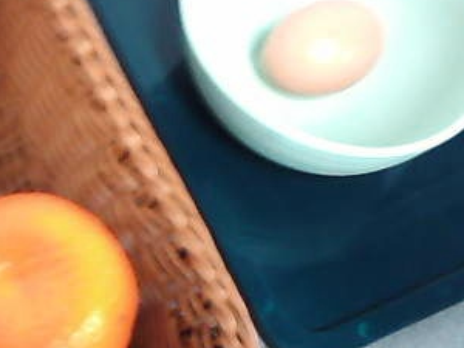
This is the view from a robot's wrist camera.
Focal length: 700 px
What horizontal direction, left or right, takes the orange at (20, 279) to the pale egg in this picture? -> Right.
Looking at the orange at (20, 279), would the pale egg have to come closer to the camera or go farther from it to end up there? -> Closer.
Tell me if the pale egg is up or down from the orange at (20, 279) in this photo. -> Up.
Is the pale egg wider than 4 centimeters across? Return a boolean. -> True
